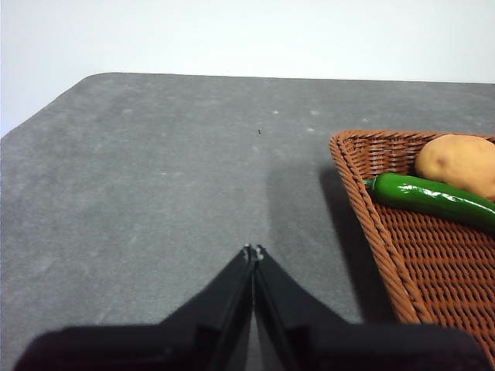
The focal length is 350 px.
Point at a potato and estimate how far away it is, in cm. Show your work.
Position in the image: (458, 164)
Edge pixels: (453, 186), (470, 135)
Size in pixels = sqrt((470 - 453)^2 + (186 - 135)^2) = 54 px
Actual size ≈ 5.3 cm
Depth = focal length * actual size / size in pixels = 350 * 5.3 / 54 = 34.4 cm
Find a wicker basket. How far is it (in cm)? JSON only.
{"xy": [433, 263], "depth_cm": 28.1}
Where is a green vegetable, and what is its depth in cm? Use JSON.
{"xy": [433, 198], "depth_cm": 31.9}
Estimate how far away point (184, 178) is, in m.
0.396
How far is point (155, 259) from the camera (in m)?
0.290
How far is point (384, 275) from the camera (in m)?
0.209
